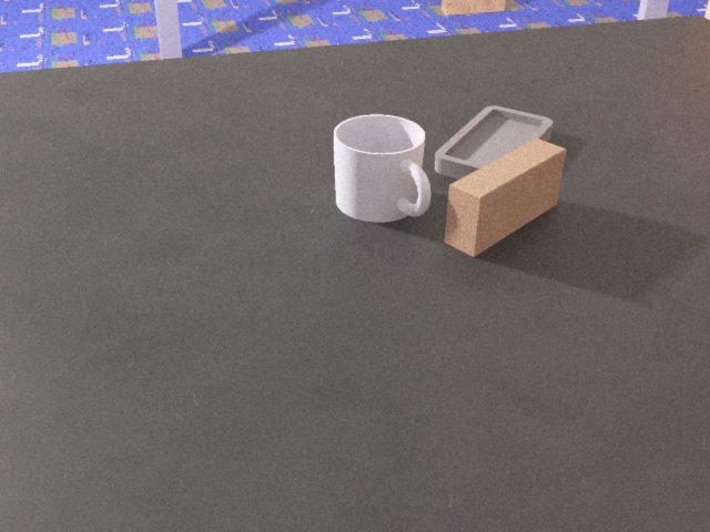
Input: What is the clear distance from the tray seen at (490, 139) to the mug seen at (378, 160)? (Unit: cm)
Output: 4.2
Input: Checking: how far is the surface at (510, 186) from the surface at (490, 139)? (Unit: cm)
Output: 17.1
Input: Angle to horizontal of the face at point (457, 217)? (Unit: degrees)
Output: 90
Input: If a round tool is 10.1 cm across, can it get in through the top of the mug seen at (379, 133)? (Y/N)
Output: N
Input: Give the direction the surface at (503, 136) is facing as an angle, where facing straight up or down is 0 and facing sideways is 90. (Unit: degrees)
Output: 0
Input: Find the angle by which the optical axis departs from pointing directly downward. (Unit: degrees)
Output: 56
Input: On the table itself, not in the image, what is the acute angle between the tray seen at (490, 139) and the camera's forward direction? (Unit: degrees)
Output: 29
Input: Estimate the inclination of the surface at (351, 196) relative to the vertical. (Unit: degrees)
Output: 3
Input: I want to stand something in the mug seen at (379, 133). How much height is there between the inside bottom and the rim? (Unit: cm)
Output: 5.8
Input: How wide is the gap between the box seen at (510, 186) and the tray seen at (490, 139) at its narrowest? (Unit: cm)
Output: 2.0
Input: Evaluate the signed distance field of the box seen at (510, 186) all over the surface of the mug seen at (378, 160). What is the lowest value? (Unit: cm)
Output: 1.5
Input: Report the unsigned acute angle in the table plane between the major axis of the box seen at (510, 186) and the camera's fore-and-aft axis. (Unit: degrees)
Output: 43
